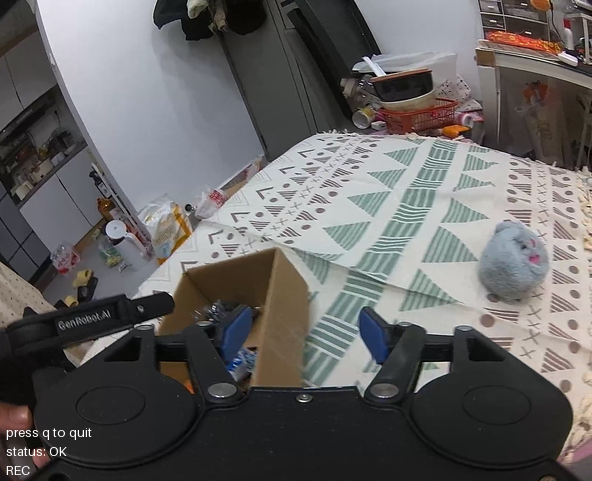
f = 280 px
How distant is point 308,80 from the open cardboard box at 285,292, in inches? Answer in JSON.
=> {"result_in": 27.8}
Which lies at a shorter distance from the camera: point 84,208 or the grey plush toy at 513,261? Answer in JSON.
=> {"result": "grey plush toy at 513,261"}
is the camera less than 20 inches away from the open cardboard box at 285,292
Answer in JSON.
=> {"result": true}
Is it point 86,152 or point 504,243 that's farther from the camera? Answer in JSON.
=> {"result": "point 86,152"}
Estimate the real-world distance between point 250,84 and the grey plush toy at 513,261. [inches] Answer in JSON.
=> {"result_in": 63.1}
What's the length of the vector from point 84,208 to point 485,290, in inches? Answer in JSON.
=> {"result_in": 104.6}
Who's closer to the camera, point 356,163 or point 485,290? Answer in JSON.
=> {"result": "point 485,290"}
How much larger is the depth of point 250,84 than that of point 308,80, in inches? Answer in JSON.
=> {"result_in": 26.6}
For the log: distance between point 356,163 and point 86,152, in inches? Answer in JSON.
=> {"result_in": 92.6}
